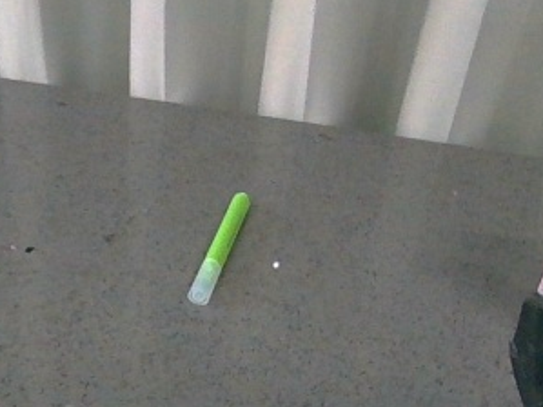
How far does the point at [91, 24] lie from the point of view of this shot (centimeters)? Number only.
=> 75.0
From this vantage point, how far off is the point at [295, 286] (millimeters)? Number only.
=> 543
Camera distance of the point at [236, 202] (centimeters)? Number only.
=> 60.2
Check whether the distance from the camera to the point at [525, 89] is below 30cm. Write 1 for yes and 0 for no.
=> 0
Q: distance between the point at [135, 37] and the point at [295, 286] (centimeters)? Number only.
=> 33.6
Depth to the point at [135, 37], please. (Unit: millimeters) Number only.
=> 731
